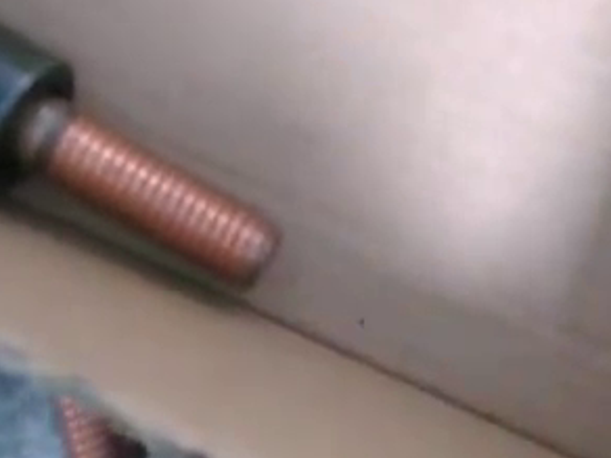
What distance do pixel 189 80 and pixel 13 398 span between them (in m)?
0.053

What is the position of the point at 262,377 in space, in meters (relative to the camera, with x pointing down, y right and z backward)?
(0.017, -0.005, -0.108)

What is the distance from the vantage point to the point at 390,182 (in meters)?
0.132

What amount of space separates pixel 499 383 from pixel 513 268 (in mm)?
17

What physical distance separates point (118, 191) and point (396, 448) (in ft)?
0.165

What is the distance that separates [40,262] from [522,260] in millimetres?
63

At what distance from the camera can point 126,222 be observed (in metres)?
0.128

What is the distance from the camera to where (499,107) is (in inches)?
5.11

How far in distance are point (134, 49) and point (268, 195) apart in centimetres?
2.7

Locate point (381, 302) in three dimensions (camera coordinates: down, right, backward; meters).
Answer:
(0.010, 0.011, -0.133)

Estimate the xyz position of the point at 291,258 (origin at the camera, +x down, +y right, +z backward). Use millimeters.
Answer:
(4, -2, -134)

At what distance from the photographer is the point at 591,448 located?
0.129 meters

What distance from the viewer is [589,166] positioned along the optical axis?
12.8cm

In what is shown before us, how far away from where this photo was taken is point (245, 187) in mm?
135

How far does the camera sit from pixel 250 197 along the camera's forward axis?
13.5cm

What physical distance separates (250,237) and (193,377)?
1.24 inches

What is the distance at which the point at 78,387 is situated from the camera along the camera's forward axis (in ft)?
0.278

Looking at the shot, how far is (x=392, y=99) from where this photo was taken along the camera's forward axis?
13.2 cm
